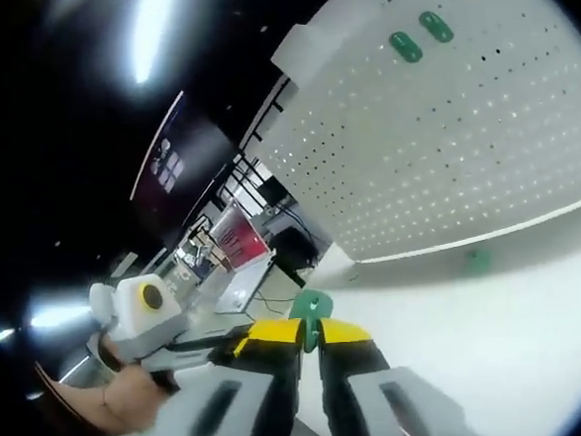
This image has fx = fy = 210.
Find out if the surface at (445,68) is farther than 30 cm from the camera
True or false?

false

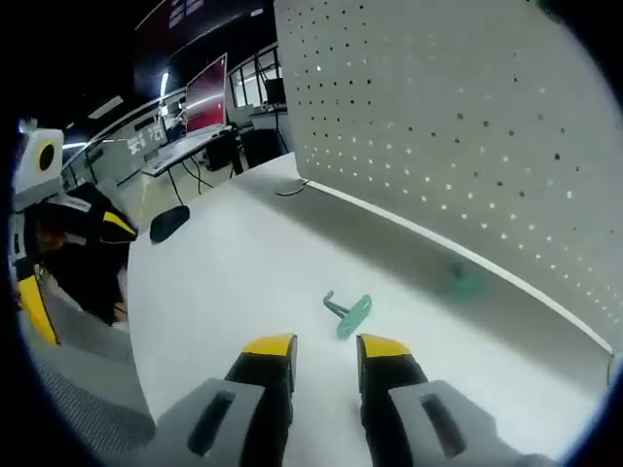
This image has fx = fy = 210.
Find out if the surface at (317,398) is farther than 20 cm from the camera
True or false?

false

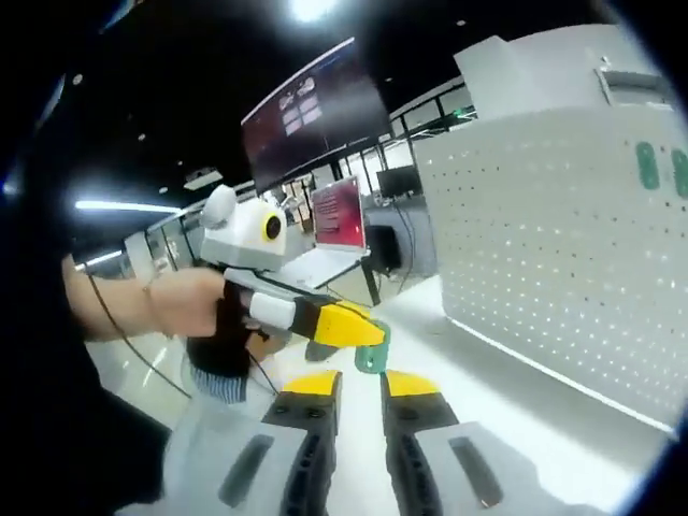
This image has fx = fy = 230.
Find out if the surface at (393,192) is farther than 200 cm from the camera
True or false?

true

